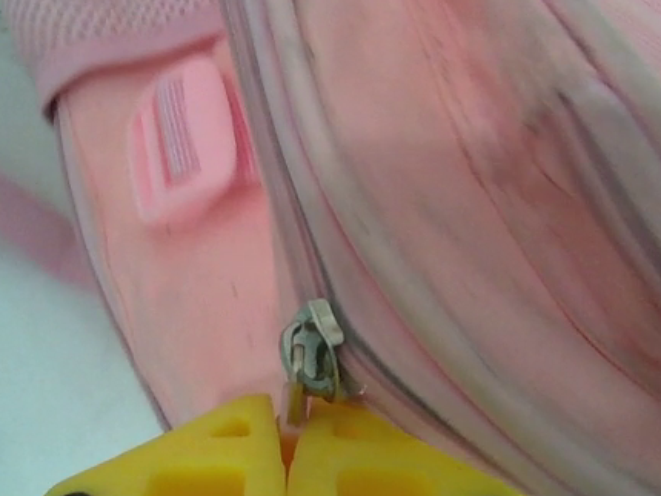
> How much extra depth does pixel (13,350) have over pixel (492,492)? [millimeters] No need to be exact.
It's 141 millimeters farther away.
> Pixel (25,367) nearer to the lens than pixel (309,436)?
no
> How far is pixel (309,436) from pixel (25,349)? [millimeters] No need to be exact.
I get 171 millimeters.
> Please tell me the depth of pixel (312,263) as seen from the camera. [millimeters] No need to be exact.
I'd say 84 millimeters.
> Estimate the camera's range to pixel (25,349). [millimeters] No need to be exact.
Its depth is about 209 millimeters.
> Depth of pixel (20,218) from the viewer? [millimeters] No need to be exact.
Around 217 millimeters.
> Distance of pixel (25,367) relative to pixel (20,218)? [millimeters] No need to be exact.
That's roughly 56 millimeters.
> Checking: how far is pixel (13,350) from pixel (312,263)? [millimeters] No need to be exact.
Just about 170 millimeters.
